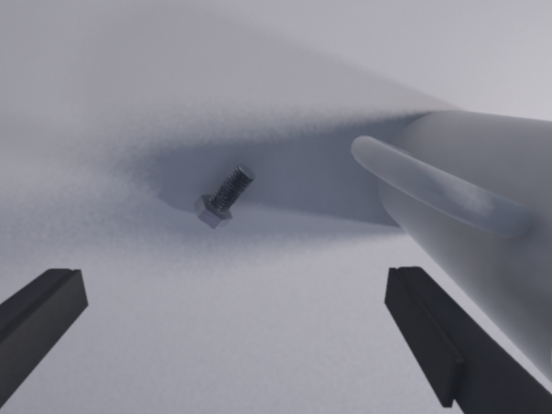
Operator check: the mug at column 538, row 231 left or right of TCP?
Right

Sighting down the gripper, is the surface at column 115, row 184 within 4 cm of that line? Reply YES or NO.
NO

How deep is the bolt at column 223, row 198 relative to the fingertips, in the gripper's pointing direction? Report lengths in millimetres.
~57 mm

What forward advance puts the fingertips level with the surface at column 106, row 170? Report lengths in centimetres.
~7.1 cm

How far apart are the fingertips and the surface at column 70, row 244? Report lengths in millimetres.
~134 mm

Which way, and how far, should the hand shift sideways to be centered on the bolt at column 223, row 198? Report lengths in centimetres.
Left 1.3 cm

